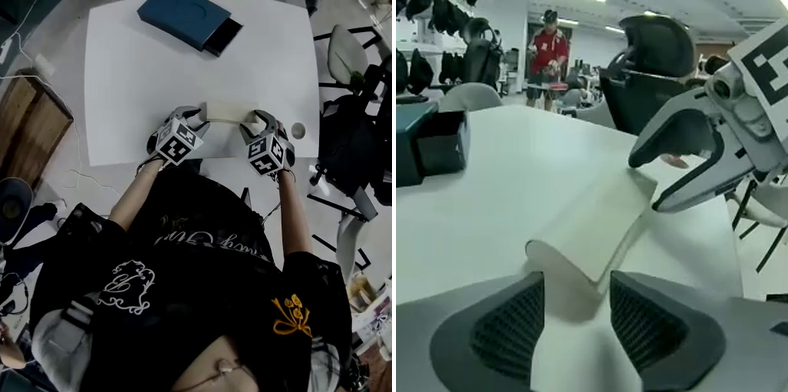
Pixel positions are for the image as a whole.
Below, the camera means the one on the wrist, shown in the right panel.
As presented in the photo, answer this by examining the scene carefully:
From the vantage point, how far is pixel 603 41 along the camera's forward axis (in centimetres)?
391.1

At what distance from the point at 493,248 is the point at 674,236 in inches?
6.92

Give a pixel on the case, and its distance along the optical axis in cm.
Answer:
[601, 224], 14.7 cm

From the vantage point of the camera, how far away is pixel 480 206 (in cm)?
17.8

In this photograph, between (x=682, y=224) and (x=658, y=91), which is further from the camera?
(x=658, y=91)

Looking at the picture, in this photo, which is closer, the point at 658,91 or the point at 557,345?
the point at 557,345

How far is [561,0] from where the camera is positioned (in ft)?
10.197

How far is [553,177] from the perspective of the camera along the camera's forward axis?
0.809 feet

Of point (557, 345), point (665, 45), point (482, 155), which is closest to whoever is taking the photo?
point (557, 345)

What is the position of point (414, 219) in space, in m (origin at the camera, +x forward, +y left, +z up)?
(0.141, 0.168, -0.026)

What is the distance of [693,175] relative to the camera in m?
0.166

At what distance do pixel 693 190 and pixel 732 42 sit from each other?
17.595ft

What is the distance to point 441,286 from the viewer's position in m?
0.107

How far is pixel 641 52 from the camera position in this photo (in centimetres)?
51.7

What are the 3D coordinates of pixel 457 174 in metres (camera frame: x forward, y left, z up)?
(0.208, 0.169, 0.025)

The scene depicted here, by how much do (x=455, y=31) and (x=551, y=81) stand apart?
1157mm

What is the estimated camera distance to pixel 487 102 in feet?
2.740

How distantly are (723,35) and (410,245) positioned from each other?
5686 millimetres
